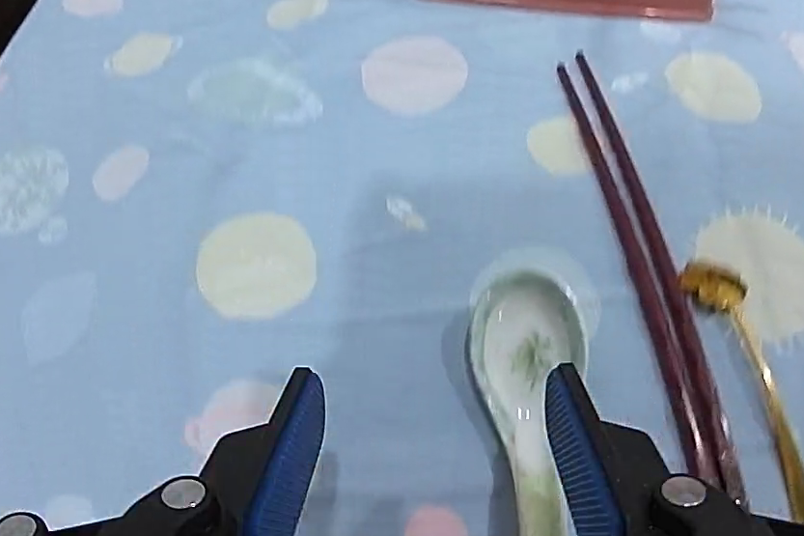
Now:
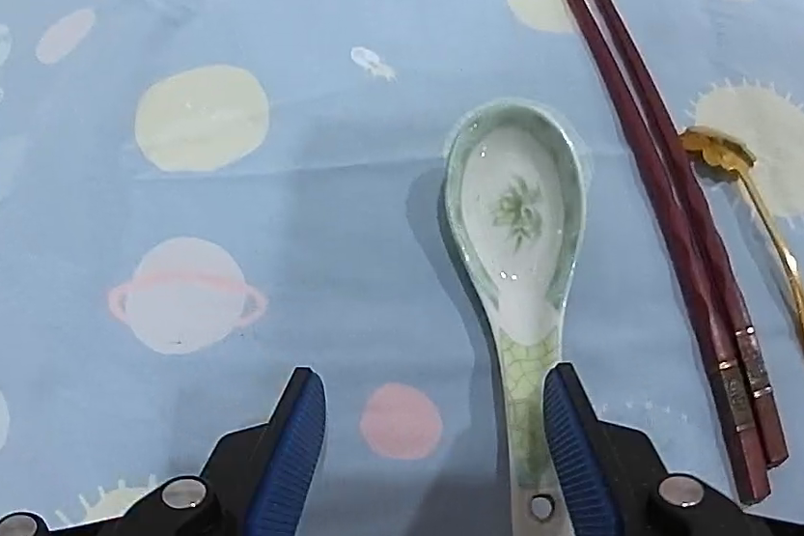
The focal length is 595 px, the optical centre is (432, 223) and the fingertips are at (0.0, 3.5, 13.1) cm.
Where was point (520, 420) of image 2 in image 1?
out of view
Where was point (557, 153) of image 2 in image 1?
[565, 311]
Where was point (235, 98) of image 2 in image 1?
[285, 248]
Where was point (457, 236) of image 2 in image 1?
[480, 381]
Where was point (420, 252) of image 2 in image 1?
[452, 393]
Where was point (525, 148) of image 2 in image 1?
[538, 306]
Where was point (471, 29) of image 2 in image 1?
[493, 174]
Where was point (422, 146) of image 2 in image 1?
[451, 296]
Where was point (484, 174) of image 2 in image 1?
[503, 329]
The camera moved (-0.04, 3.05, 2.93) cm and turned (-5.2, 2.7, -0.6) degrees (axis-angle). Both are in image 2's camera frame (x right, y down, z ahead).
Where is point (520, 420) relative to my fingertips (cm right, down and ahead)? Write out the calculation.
Match in image 1: out of view, so can't triangulate
Estimated depth ≈ 13.6 cm
Right of the camera ≈ 2.1 cm
Down from the camera ≈ 4.7 cm
Offset = (right, down, depth) − fingertips = (2.1, 4.7, 13.6) − (0.0, 3.5, 13.1) = (2.1, 1.2, 0.5) cm
Would closing now pinch that exact spot? maybe
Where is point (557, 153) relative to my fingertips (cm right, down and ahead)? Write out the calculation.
Match in image 1: (565, 311)
Lens distortion: small
Without the rotation = (565, 311) rotated by (5.2, -2.7, 0.6) degrees = (534, 257)
Shift in y = 257 − 153 = 104 px
Pixels from centre = 257 − 223 = 34 px
Depth = (focal length × move down − pixels from centre × move ahead) ÷ shift = (595 × 3.05 − 34 × 2.93) ÷ 104 = (1814.75 − 99.62) ÷ 104 = 1715.13 ÷ 104 = 16.5 cm
Right of the camera = (x − centre x) × depth ÷ focal length = (557 − 432) × 16.5 ÷ 595 = 3.5 cm
Down from the camera = (y − centre y) × depth ÷ focal length = (153 − 223) × 16.5 ÷ 595 = -1.9 cm
Offset = (right, down, depth) − fingertips = (3.5, -1.9, 16.5) − (0.0, 3.5, 13.1) = (3.5, -5.4, 3.4) cm
Would closing now pinch that exact spot? no
